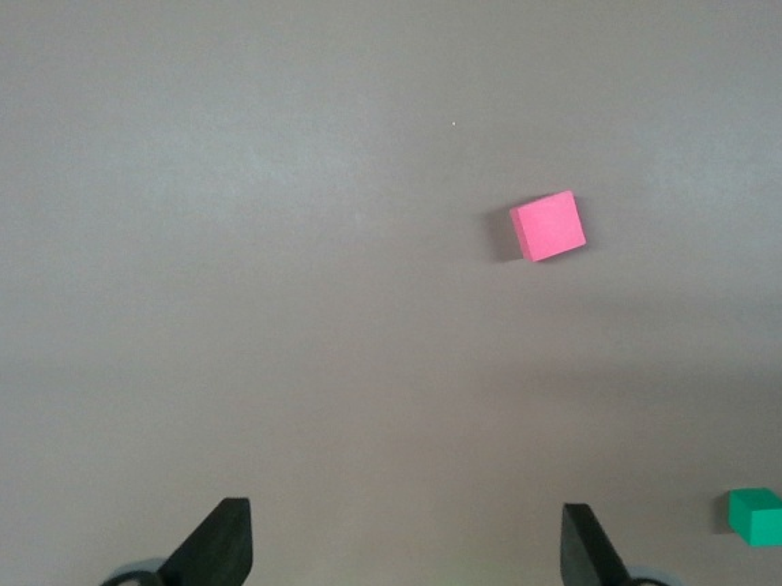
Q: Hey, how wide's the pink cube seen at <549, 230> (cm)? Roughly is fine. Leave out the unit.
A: 7
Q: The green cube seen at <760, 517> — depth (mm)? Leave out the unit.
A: 635
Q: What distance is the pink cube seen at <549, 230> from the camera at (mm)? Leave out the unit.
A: 557
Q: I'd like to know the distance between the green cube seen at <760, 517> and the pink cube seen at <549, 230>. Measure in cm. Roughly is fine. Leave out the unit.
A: 44
